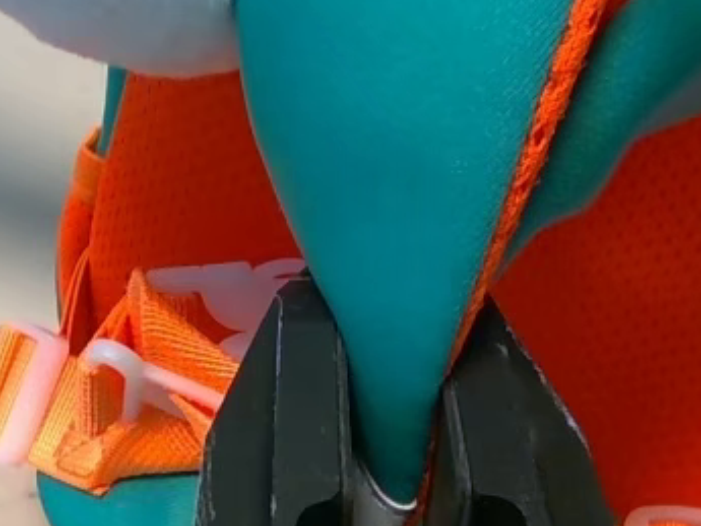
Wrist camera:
- dist point (687, 287) to point (521, 443) in mm? Digits only.
= 79
- Estimate the true distance between point (443, 222) and point (145, 520). In mm, please. Digits only.
= 95
- Point (521, 417) vs point (687, 287): is the first one nearer the camera?
= Yes
- Straight-line distance, point (675, 216) to point (683, 317) in mm? Digits only.
= 21
